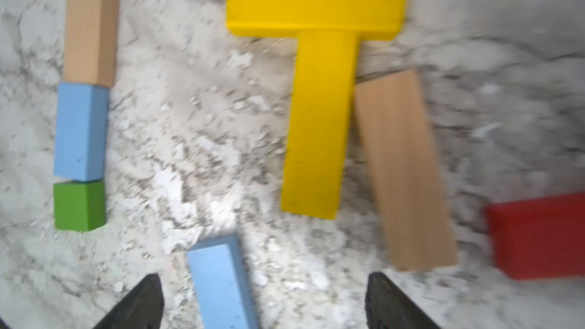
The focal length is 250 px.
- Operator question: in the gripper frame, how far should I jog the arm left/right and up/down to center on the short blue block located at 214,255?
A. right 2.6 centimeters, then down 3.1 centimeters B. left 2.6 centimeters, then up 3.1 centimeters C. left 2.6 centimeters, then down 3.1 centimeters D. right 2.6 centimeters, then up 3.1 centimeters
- C
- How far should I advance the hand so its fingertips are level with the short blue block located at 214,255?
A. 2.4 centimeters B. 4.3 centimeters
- B
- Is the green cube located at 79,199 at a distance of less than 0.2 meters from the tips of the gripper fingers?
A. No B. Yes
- B
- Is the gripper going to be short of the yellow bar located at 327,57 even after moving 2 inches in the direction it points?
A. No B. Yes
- B
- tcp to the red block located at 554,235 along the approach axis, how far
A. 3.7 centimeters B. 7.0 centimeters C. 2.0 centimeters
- C
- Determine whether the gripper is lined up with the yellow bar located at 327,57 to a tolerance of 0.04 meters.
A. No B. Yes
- A
